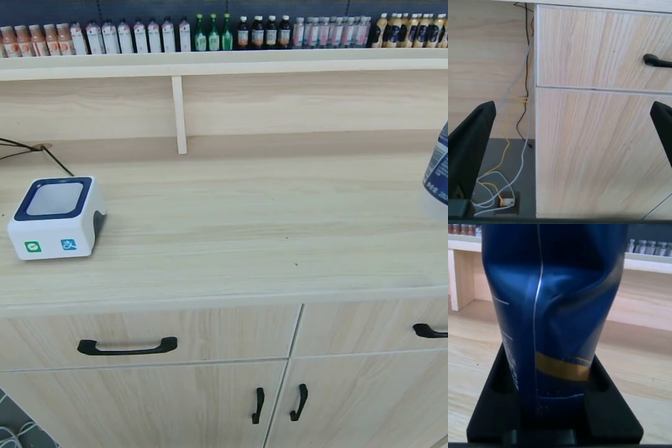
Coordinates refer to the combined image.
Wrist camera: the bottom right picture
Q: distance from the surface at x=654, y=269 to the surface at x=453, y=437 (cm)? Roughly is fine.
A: 44 centimetres.
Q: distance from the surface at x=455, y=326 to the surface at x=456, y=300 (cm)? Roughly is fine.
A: 11 centimetres.
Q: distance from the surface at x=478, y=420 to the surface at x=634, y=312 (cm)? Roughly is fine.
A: 53 centimetres.
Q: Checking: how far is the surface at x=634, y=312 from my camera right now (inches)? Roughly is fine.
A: 22 inches.
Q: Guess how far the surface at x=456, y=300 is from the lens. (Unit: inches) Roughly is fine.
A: 20 inches.
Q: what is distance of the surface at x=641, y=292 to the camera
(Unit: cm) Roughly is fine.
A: 52 centimetres.
